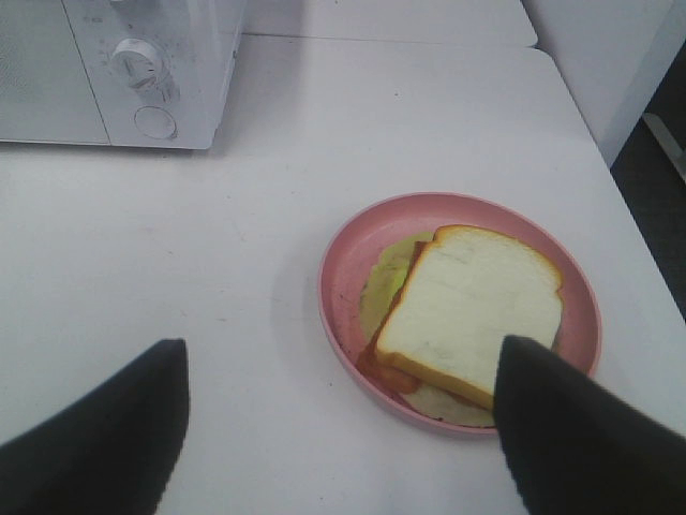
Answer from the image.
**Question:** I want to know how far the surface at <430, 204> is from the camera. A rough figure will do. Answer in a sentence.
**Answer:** The distance from the camera to the surface at <430, 204> comes out to 47 cm.

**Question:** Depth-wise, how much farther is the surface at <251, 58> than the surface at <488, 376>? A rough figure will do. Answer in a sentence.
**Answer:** Depth-wise, the surface at <251, 58> exceeds the surface at <488, 376> by 31 cm.

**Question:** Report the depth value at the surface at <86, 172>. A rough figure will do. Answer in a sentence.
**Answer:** As far as I can tell, the surface at <86, 172> is 51 cm from the camera.

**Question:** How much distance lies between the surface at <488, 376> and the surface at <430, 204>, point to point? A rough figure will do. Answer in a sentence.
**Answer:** Taking depth into account, the surface at <488, 376> and the surface at <430, 204> are 17 cm apart.

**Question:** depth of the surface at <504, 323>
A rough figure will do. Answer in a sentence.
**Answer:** The camera is separated from the surface at <504, 323> by 36 cm.

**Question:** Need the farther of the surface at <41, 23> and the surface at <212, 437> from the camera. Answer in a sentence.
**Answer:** Of the surface at <41, 23> and the surface at <212, 437>, the more distant from the viewpoint is the surface at <41, 23>.

